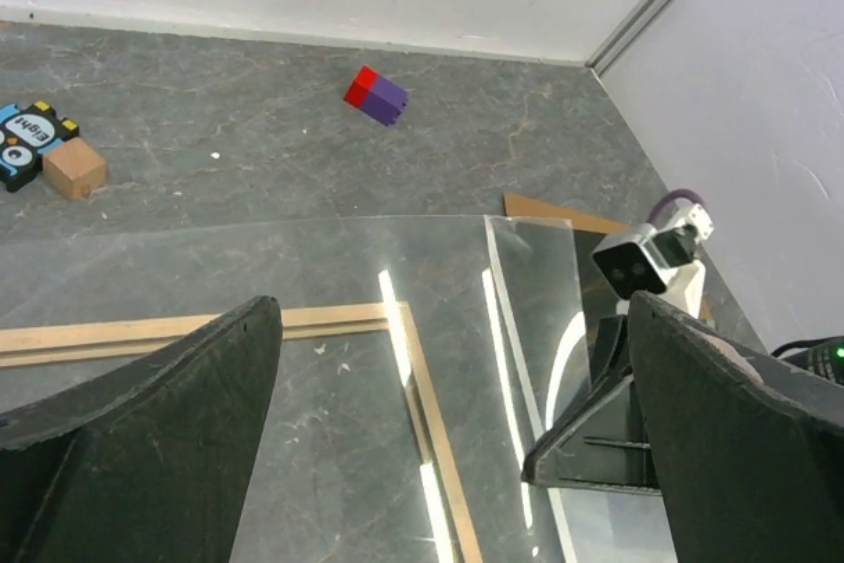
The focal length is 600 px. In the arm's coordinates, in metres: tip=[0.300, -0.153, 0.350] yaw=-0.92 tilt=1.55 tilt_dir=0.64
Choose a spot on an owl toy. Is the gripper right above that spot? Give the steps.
Owl toy: at (20, 144)
Going straight down, the gripper lands at: (214, 546)
Offset right in the image ≈ -0.204 m
Offset up in the image ≈ 0.247 m
Image right, in the arm's axes = (cos(yaw), sin(yaw)) = (cos(-0.92), sin(-0.92)) = (0.606, -0.796)
Image up, in the arm's axes = (-sin(yaw), cos(yaw)) = (0.796, 0.606)
Move = offset right · image right + offset up · image up = -0.204 · (0.606, -0.796) + 0.247 · (0.796, 0.606) = (0.073, 0.312) m
New position = tip + move = (0.300, -0.153) + (0.073, 0.312) = (0.373, 0.159) m
Distance to move = √(0.073² + 0.312²) = 0.320 m
Lined up (within 0.02 m)? 0.320 ≥ 0.02, so no
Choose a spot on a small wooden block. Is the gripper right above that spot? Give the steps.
Small wooden block: at (74, 169)
Going straight down, the gripper lands at: (214, 546)
Offset right in the image ≈ -0.163 m
Offset up in the image ≈ 0.232 m
Image right, in the arm's axes = (cos(yaw), sin(yaw)) = (cos(-0.92), sin(-0.92)) = (0.606, -0.796)
Image up, in the arm's axes = (-sin(yaw), cos(yaw)) = (0.796, 0.606)
Move = offset right · image right + offset up · image up = -0.163 · (0.606, -0.796) + 0.232 · (0.796, 0.606) = (0.086, 0.270) m
New position = tip + move = (0.300, -0.153) + (0.086, 0.270) = (0.386, 0.117) m
Distance to move = √(0.086² + 0.270²) = 0.283 m
Lined up (within 0.02 m)? 0.283 ≥ 0.02, so no
